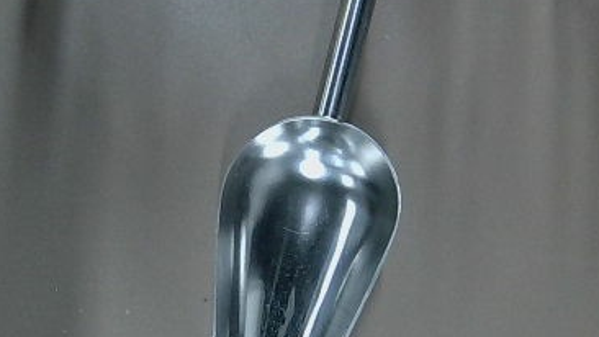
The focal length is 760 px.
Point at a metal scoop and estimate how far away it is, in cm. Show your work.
Pixel: (311, 195)
Edge pixels: (254, 138), (397, 185)
Span in pixels = √((397 - 254)² + (185 - 138)²) = 151 px
Real span ≈ 8.2 cm
Distance from the camera = focal length · real span / span in pixels = 760 · 8.2 / 151 = 41.3 cm
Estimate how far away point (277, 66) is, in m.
0.454
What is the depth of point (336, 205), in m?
0.420
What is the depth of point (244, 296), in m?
0.429
